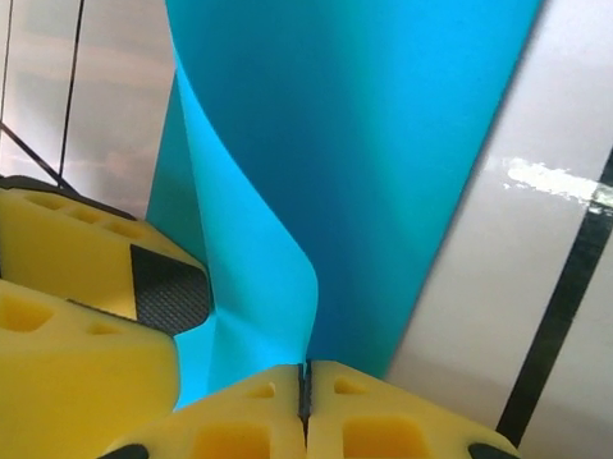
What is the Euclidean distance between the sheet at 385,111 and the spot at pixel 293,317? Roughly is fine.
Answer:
Roughly 43 millimeters.
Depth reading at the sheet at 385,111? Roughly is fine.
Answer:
Roughly 91 millimeters.
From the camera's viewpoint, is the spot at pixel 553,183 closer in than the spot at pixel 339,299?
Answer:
Yes.
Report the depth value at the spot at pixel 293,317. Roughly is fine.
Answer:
Roughly 100 millimeters.
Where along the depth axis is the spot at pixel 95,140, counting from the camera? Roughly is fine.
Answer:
Roughly 188 millimeters.
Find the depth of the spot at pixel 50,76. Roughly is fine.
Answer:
Roughly 220 millimeters.
